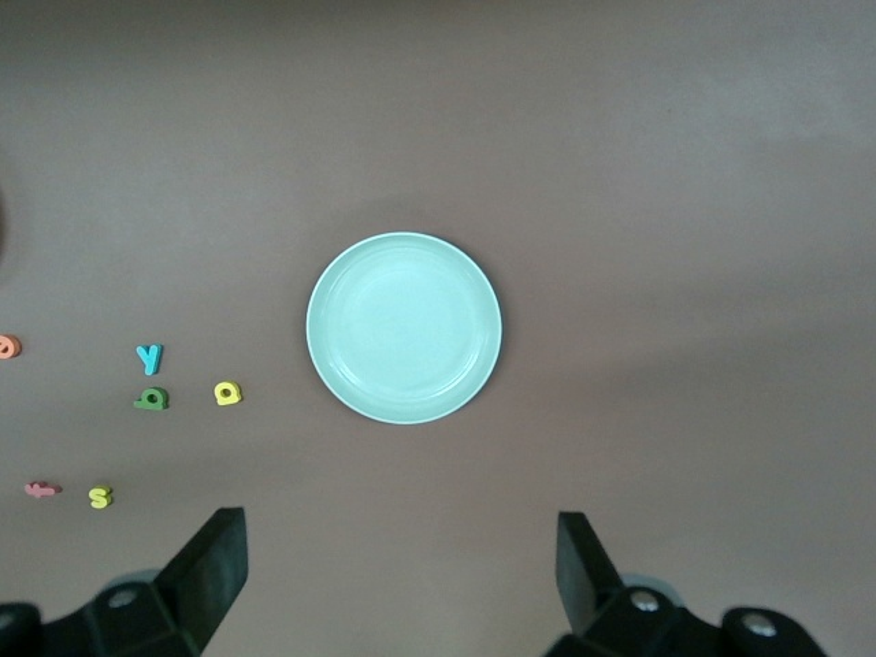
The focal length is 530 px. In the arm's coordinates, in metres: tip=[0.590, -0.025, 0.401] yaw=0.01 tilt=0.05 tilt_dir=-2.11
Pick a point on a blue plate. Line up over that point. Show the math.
Blue plate: at (403, 311)
Going straight down, the gripper lands at: (437, 326)
Offset right in the picture ≈ -0.036 m
Offset up in the picture ≈ 0.016 m
Picture right, in the arm's axes = (cos(yaw), sin(yaw)) = (cos(0.01), sin(0.01)) = (1.000, 0.010)
Picture up, in the arm's axes = (-sin(yaw), cos(yaw)) = (-0.010, 1.000)
Move = offset right * picture right + offset up * picture up = -0.036 * (1.000, 0.010) + 0.016 * (-0.010, 1.000) = (-0.036, 0.016) m
Target = tip + move = (0.590, -0.025) + (-0.036, 0.016) = (0.554, -0.009) m
Distance to move = sqrt((-0.036)^2 + 0.016^2) = 0.039 m
Lined up to begin with (within 0.02 m)? 0.039 >= 0.02, so no
